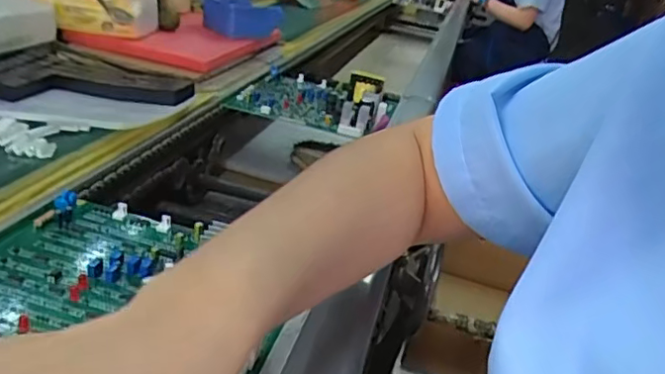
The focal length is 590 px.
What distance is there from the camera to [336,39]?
123.0cm

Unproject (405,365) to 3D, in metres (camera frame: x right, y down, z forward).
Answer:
(0.085, 0.210, 0.698)

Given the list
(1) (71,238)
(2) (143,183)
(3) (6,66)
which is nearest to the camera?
(1) (71,238)

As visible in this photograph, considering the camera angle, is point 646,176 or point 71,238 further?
point 71,238

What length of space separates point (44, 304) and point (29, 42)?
476 millimetres

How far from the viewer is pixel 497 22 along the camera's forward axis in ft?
9.02

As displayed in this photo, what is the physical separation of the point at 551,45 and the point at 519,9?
348 mm

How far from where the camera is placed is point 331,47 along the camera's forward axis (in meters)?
1.20

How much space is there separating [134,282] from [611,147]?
0.887ft

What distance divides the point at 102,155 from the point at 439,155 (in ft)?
1.00

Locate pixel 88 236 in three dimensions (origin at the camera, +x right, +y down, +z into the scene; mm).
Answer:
(-161, 33, 393)

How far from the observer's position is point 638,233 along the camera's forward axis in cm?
21.7

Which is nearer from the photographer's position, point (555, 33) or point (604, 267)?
point (604, 267)

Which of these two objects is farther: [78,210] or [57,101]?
[57,101]

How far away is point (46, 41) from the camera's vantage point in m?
0.71

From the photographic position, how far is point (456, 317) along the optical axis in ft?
1.90

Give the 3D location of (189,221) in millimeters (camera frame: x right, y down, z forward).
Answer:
(-140, 33, 584)

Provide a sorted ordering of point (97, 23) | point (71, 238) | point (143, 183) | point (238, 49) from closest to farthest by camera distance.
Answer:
1. point (71, 238)
2. point (143, 183)
3. point (97, 23)
4. point (238, 49)

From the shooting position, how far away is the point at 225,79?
2.473ft

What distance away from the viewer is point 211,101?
2.219 ft

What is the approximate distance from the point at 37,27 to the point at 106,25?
0.259 ft

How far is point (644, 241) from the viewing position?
0.708 feet

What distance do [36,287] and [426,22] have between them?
87.93 inches
